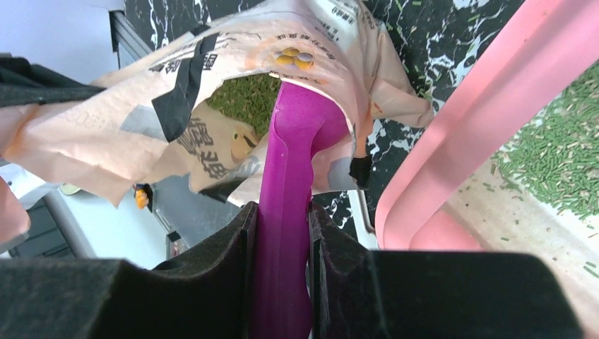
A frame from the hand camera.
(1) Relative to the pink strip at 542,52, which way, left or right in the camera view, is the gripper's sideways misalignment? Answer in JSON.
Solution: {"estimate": "left"}
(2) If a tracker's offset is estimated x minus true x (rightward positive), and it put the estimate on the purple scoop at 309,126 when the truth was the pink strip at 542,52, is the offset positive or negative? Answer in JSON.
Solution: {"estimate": "negative"}
